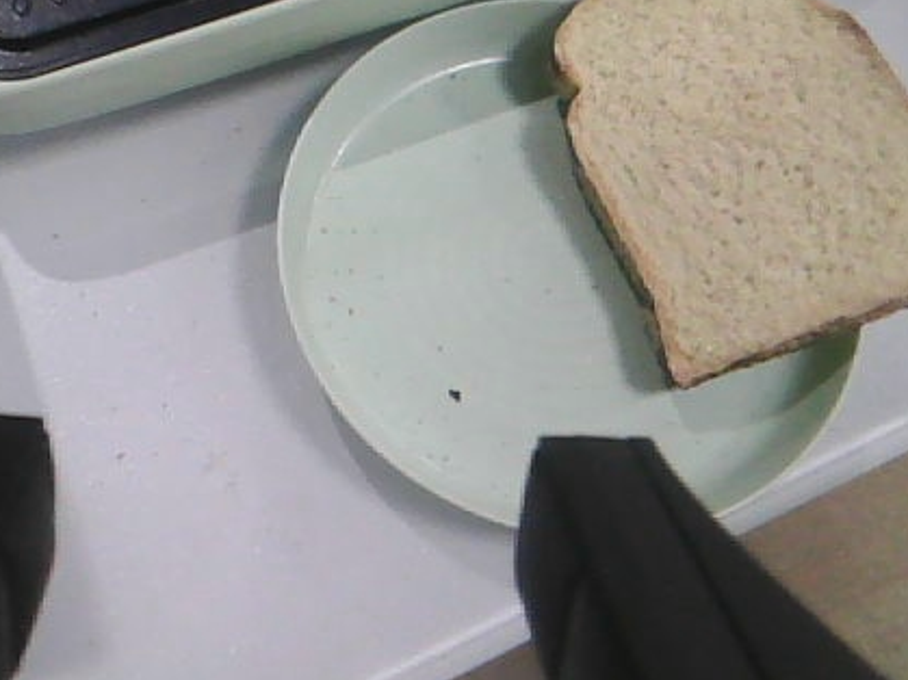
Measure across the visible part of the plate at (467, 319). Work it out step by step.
Real size ≈ 18.4 cm
Edge pixels: (340, 79), (720, 512)
Apparent size = √((720 − 340)² + (512 − 79)²) = 576 px
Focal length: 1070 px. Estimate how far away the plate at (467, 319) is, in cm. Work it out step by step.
Depth = focal length × real size ÷ apparent size = 1070 × 18.4 ÷ 576 = 34.2 cm
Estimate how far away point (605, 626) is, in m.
0.088
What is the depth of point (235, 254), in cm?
36.3
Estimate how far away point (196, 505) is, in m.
0.329
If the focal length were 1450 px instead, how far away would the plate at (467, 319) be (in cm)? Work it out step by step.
Depth = focal length × real size ÷ apparent size = 1450 × 18.4 ÷ 576 = 46.3 cm
